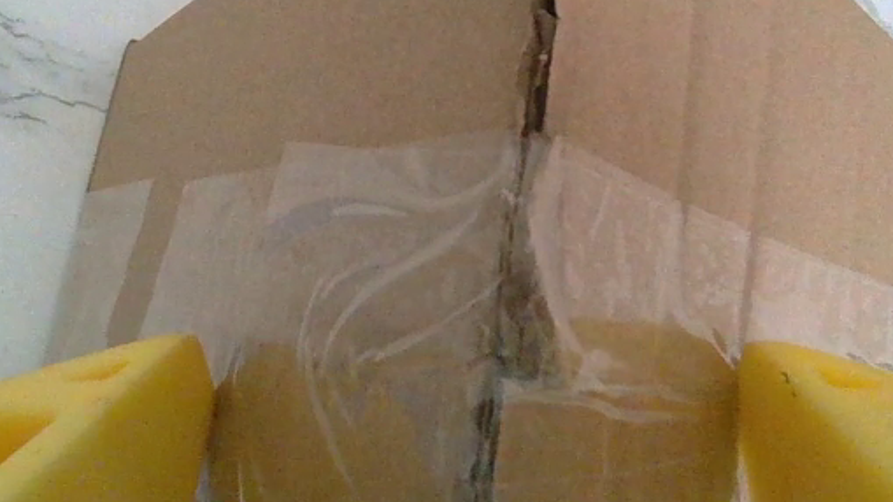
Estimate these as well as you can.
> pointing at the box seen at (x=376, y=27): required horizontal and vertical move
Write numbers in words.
Left: thirteen millimetres / up: forty-two millimetres
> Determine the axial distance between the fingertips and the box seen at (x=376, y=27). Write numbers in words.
Twenty-five millimetres
